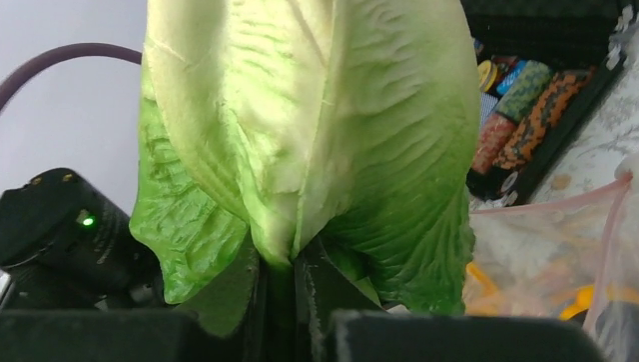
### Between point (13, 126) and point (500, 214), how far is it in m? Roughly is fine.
About 0.73 m, straight-line.

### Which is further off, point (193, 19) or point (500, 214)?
Farther: point (500, 214)

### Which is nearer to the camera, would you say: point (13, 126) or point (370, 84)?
The closer one is point (370, 84).

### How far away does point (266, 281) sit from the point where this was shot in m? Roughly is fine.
0.09 m, roughly.

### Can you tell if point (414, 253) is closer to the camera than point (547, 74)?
Yep.

